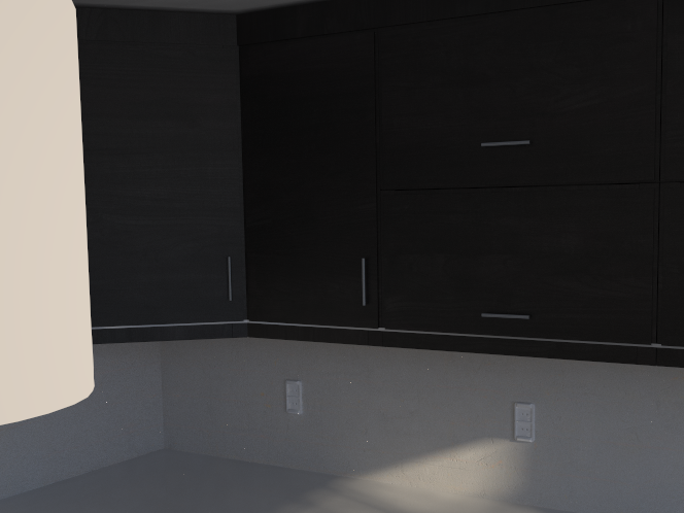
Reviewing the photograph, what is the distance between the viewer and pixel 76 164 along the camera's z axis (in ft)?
0.84

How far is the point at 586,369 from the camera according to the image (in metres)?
2.43

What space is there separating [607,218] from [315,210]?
0.81 meters

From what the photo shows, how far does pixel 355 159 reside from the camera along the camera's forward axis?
2.41 meters

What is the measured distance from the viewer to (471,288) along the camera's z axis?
2.25 metres

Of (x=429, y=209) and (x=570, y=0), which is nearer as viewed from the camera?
(x=570, y=0)

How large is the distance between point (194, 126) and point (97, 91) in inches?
10.5

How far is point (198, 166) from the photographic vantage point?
2603 millimetres

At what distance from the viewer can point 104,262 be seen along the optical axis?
101 inches

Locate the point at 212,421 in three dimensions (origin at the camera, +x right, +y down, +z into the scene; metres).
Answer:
(-0.45, 0.58, 3.18)

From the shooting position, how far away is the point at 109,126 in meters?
2.55

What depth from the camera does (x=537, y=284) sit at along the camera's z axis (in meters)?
2.15

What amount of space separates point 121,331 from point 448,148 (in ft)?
3.43

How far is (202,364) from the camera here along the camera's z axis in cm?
319

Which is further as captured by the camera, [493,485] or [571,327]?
[493,485]

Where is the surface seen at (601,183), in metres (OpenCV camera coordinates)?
(0.59, -0.17, 2.06)

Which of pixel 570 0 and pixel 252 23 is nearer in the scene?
pixel 570 0

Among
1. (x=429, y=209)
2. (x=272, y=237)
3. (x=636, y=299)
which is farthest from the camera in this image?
(x=272, y=237)

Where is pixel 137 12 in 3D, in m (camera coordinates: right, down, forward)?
(-0.55, -0.65, 2.56)

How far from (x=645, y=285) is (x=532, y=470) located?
2.51 ft

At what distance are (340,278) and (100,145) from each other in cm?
75

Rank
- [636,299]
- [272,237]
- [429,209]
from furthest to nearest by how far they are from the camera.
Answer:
[272,237] > [429,209] > [636,299]

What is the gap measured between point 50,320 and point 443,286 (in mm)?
2076
